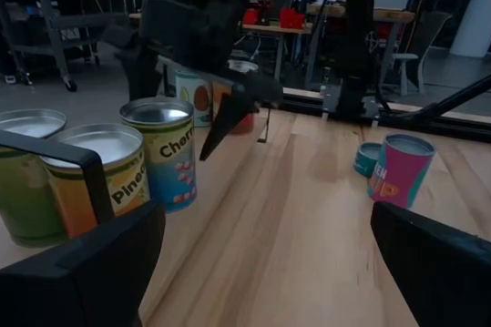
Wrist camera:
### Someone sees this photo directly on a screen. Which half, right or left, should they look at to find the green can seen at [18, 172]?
left

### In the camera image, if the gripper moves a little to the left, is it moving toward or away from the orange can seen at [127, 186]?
toward

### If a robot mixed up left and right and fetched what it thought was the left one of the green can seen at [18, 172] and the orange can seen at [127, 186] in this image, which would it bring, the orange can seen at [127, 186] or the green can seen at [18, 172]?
the orange can

